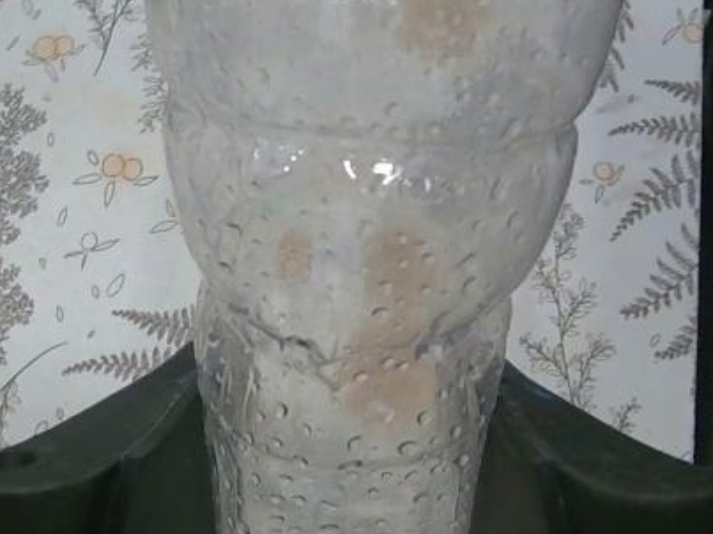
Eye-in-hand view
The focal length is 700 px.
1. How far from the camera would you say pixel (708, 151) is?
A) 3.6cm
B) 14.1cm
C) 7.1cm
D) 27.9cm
D)
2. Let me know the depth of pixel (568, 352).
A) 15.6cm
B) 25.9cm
B)
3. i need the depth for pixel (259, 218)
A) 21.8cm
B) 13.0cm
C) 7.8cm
C)
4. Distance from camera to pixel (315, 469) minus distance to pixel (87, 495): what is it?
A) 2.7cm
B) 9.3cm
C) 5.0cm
A)
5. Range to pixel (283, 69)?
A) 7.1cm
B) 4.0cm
A)
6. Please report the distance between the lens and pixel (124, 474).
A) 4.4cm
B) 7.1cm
B)
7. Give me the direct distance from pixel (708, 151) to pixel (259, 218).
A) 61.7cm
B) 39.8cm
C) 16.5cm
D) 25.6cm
D)
